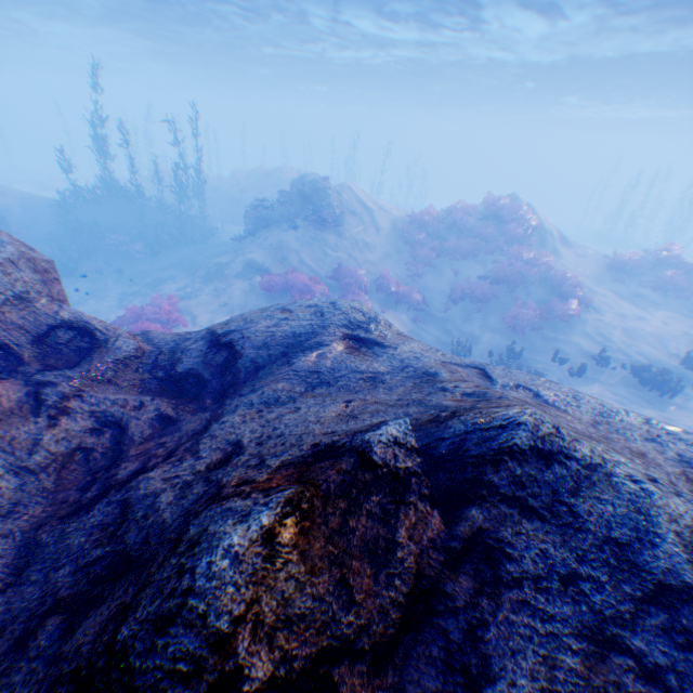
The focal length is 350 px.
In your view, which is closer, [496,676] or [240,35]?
[496,676]

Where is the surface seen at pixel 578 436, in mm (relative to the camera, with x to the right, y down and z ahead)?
(2134, 831, 3184)

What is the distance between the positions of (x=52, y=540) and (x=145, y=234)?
2169 centimetres

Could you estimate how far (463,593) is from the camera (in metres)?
2.26

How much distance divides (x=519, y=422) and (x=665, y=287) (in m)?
18.9

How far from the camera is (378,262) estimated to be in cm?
1677

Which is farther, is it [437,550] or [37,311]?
[37,311]

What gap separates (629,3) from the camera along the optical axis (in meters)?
15.3

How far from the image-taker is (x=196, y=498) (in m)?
2.50

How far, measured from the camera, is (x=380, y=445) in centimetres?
204

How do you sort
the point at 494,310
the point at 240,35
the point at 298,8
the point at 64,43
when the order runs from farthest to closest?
the point at 64,43, the point at 240,35, the point at 298,8, the point at 494,310

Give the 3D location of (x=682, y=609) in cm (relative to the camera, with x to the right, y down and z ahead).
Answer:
(222, 173, 229)

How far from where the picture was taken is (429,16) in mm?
18781

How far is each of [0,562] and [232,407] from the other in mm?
2137

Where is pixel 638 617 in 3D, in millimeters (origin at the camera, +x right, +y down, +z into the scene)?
(1913, 1778, 2271)

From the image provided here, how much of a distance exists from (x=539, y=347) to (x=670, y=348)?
15.0 ft

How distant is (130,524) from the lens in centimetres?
253

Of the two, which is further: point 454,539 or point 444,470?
point 444,470

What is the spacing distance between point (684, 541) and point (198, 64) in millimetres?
48726

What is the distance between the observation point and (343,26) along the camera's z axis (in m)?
21.4

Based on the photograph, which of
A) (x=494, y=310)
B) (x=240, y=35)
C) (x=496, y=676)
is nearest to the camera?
(x=496, y=676)

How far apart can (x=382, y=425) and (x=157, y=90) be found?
78.4 metres

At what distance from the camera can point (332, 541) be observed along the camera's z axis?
1.78 meters
